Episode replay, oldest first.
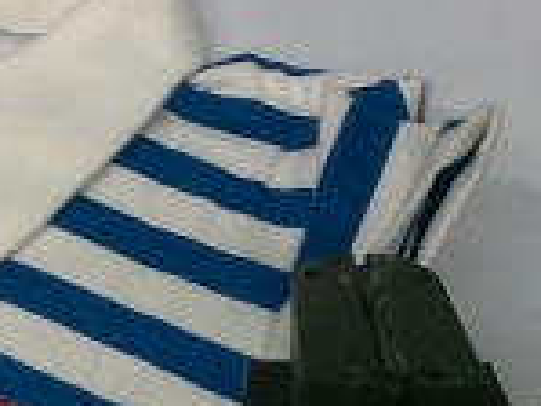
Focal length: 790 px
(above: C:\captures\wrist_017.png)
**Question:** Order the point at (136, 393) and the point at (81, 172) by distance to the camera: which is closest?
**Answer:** point at (136, 393)

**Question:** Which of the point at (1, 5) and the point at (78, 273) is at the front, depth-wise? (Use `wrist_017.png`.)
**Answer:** point at (78, 273)

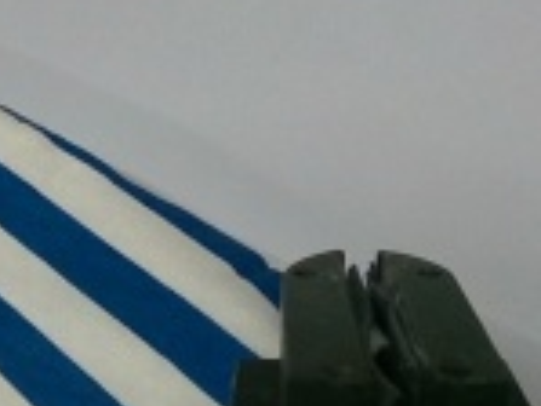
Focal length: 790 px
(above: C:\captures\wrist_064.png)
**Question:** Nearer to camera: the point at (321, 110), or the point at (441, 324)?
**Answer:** point at (441, 324)

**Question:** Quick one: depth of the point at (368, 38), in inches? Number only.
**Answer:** 7.1

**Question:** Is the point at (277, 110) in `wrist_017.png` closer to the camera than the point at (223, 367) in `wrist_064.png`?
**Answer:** Nope.

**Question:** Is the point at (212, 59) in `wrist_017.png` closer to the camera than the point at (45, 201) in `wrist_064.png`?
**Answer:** Nope.

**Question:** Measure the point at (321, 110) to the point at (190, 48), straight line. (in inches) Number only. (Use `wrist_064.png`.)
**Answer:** 1.5

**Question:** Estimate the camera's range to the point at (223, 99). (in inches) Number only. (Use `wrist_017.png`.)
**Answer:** 7.1

